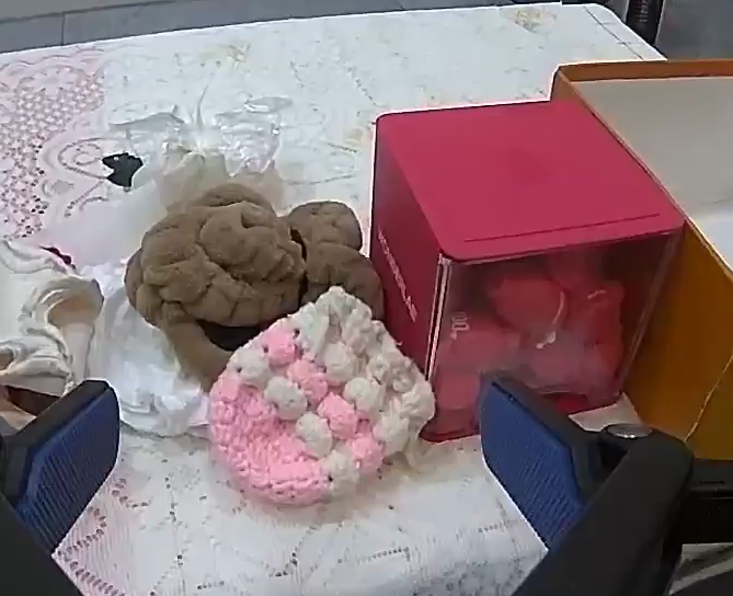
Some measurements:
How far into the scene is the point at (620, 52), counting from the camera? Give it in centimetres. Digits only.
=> 72.7
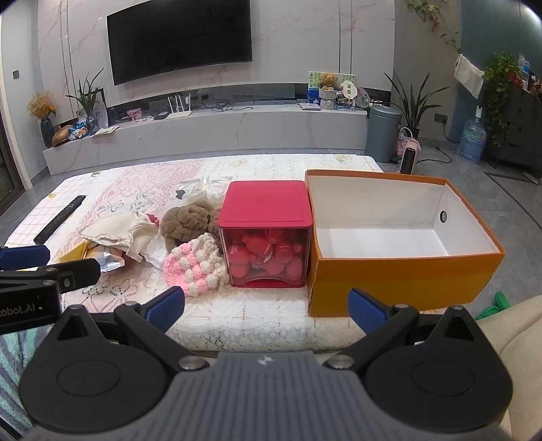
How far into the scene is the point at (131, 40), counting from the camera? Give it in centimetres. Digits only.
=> 136.7
